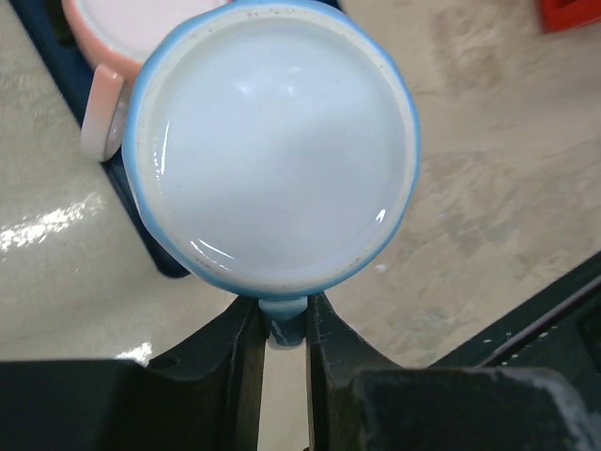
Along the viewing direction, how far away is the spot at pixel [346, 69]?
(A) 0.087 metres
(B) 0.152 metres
(A) 0.087 metres
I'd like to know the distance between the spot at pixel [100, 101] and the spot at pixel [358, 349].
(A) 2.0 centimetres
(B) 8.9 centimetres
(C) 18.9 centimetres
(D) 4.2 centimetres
(C) 18.9 centimetres
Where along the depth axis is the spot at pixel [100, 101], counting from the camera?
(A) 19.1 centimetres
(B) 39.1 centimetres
(A) 19.1 centimetres
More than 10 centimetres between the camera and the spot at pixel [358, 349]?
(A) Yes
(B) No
(B) No
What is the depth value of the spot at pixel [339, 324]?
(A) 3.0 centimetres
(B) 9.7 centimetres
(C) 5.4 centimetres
(B) 9.7 centimetres
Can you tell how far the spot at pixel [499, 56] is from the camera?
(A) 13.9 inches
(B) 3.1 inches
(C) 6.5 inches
(A) 13.9 inches
